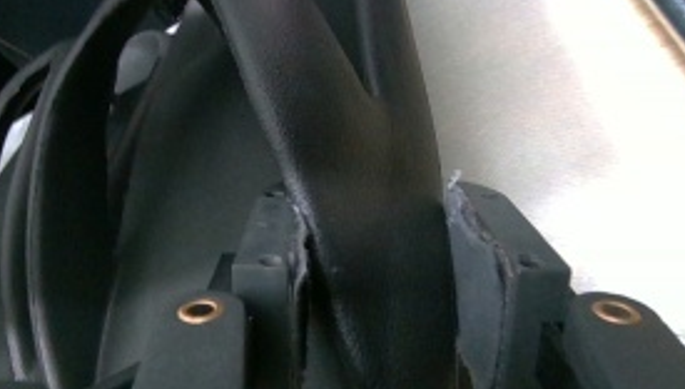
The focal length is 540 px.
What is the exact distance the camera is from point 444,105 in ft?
0.566

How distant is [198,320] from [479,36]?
0.151m

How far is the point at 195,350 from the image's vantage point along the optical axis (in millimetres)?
61

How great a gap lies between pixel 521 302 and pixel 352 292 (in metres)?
0.024

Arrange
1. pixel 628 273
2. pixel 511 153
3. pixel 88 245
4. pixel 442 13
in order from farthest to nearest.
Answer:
pixel 442 13 > pixel 88 245 > pixel 511 153 > pixel 628 273

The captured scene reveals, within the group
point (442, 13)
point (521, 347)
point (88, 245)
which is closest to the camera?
point (521, 347)

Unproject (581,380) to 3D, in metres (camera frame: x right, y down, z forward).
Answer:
(0.027, 0.021, 0.062)

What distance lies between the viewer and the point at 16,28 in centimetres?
138.0

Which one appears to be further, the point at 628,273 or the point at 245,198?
the point at 245,198

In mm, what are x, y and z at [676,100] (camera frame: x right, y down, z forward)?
(83, -23, 136)

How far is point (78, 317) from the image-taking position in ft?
0.558

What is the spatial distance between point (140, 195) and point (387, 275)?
138mm

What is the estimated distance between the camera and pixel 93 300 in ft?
0.579

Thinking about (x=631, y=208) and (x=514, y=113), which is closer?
(x=631, y=208)

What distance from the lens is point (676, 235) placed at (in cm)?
11.6

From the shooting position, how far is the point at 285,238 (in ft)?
0.259

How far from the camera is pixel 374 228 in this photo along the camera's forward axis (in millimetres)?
89

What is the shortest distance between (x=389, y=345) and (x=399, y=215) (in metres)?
0.022

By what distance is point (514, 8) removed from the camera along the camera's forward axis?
184mm

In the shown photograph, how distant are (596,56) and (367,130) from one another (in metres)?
0.096

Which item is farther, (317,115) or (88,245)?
(88,245)

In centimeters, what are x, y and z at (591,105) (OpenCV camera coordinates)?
(6.7, -2.4, 14.6)

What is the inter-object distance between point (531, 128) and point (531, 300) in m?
0.090
